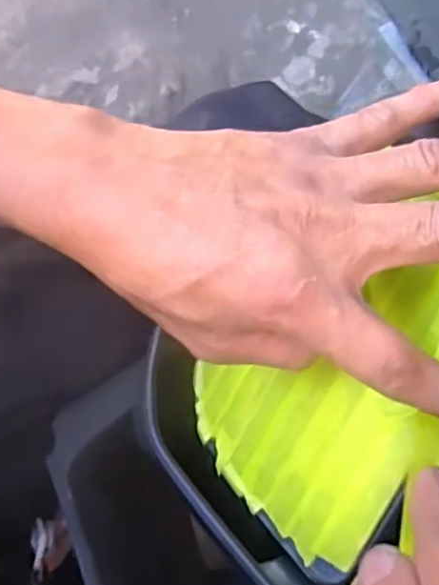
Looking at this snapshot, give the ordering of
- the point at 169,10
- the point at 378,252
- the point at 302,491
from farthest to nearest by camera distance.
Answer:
the point at 169,10 → the point at 302,491 → the point at 378,252

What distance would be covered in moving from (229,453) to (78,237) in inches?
5.33

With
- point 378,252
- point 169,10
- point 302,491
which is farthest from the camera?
point 169,10

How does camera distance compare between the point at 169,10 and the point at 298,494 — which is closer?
the point at 298,494

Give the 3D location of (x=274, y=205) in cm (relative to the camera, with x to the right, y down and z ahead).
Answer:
(1.9, -3.1, 23.2)

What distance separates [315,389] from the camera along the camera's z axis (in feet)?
0.976

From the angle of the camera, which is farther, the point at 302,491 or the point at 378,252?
the point at 302,491

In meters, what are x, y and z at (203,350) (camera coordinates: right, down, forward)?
(-0.006, 0.021, 0.257)

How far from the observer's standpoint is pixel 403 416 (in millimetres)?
266

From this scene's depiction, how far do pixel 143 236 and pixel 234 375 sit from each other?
114mm

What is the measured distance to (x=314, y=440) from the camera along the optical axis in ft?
0.960

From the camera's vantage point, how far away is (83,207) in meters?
0.245

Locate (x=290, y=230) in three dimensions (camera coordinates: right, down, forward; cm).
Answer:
(2.4, -2.1, 22.7)

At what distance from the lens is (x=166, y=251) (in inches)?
9.35

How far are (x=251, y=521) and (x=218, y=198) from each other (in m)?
0.151

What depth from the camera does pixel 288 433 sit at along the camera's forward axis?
1.000 ft

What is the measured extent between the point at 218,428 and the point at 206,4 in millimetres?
646

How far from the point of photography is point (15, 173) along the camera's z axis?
9.73 inches

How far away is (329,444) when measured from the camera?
11.29 inches

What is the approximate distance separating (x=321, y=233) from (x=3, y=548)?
0.286 metres

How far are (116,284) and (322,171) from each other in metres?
0.085

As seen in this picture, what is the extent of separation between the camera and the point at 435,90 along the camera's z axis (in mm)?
259
